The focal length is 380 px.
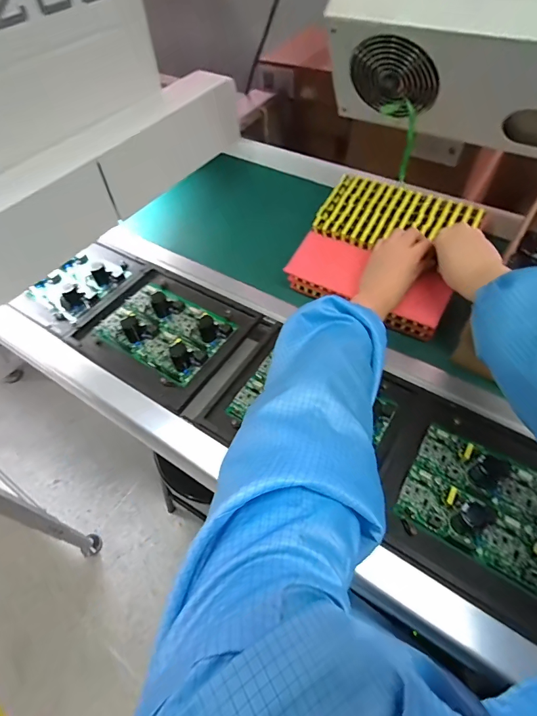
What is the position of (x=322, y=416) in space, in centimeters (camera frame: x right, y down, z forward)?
(4.5, 4.9, 31.6)

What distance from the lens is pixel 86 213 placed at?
634 mm

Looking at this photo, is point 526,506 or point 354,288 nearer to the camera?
point 526,506

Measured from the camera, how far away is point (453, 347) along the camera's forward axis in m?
0.60

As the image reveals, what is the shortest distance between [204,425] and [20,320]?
1.378ft

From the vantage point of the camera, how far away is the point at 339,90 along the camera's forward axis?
0.54 meters

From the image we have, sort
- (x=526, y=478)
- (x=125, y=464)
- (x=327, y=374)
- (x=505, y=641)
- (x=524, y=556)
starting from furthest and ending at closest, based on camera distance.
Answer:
(x=125, y=464) → (x=526, y=478) → (x=524, y=556) → (x=505, y=641) → (x=327, y=374)

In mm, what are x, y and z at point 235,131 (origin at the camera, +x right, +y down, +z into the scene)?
(-73, -501, 842)

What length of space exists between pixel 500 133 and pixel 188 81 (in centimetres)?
57.1

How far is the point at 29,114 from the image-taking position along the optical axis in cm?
59.1

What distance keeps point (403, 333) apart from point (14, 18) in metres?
0.71

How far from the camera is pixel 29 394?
1.49 meters

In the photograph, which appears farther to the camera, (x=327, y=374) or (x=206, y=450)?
(x=206, y=450)

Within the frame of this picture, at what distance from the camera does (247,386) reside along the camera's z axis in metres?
0.61

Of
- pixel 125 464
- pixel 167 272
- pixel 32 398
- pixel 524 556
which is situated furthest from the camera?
pixel 32 398

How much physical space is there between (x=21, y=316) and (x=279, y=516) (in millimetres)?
674

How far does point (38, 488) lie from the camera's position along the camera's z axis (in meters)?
1.25

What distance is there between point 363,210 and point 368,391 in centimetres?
41.0

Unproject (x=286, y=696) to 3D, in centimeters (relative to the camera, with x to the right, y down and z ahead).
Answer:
(0.8, 14.8, 16.6)

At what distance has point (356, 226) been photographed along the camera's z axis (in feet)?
2.15

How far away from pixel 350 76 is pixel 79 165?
1.371 feet

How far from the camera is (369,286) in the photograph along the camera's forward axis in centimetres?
60.4

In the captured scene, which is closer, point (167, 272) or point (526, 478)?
point (526, 478)
